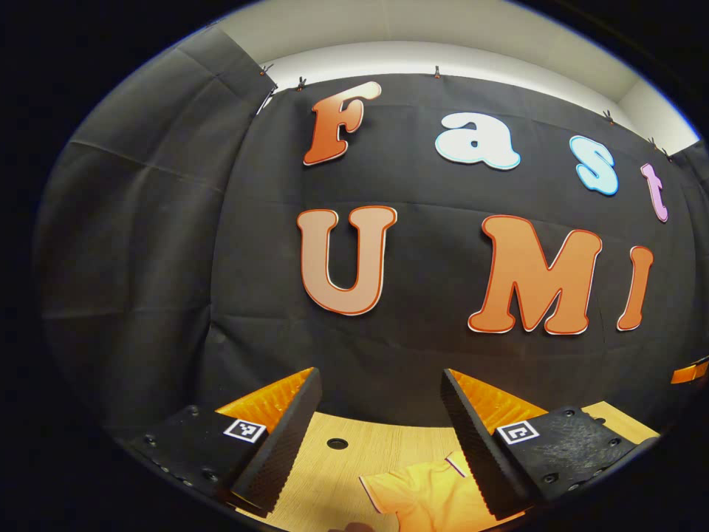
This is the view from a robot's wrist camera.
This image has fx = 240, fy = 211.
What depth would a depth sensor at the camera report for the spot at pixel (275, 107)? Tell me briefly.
I'd estimate 30.2 in.
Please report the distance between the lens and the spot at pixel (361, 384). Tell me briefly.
About 23.5 in.
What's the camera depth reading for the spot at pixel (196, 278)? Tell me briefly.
I'd estimate 23.0 in.
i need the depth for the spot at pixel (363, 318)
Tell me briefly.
Its depth is about 23.7 in.
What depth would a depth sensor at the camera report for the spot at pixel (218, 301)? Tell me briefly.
Around 24.8 in.
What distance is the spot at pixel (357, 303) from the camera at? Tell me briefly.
I'd say 23.8 in.
